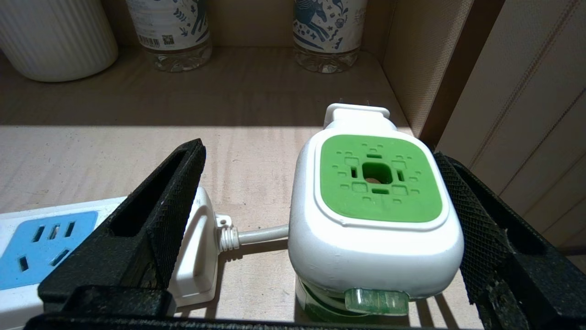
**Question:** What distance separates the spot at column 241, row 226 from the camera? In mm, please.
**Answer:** It's 167 mm away.

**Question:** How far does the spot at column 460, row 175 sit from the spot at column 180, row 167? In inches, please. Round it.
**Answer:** ~4 in

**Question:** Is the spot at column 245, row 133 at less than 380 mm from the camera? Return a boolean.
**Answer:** true

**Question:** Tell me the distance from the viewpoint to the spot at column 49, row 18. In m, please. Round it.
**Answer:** Roughly 0.24 m from the viewpoint.

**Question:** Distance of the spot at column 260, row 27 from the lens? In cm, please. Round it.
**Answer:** Close to 32 cm.

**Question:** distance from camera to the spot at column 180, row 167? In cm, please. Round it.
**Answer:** Depth: 10 cm.

